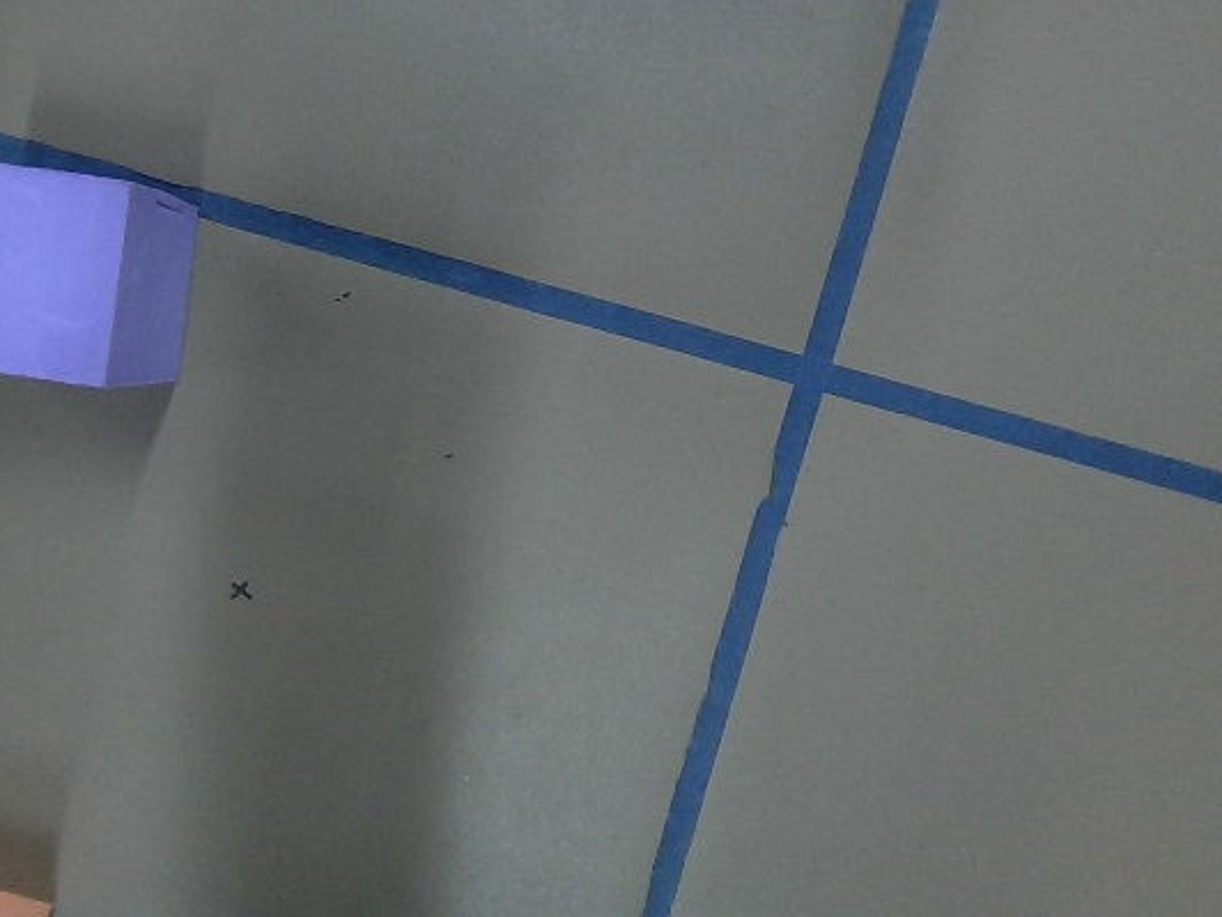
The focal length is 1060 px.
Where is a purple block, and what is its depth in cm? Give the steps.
Position in the image: (53, 274)
Edge pixels: (38, 376), (67, 173)
Size in the image = √((67 − 38)² + (376 − 173)²) = 205 px
Physical size ≈ 5.8 cm
Depth = focal length × physical size ÷ size in the image = 1060 × 5.8 ÷ 205 = 30.0 cm
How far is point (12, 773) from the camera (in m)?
0.36
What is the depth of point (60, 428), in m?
0.36
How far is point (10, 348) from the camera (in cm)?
30.3
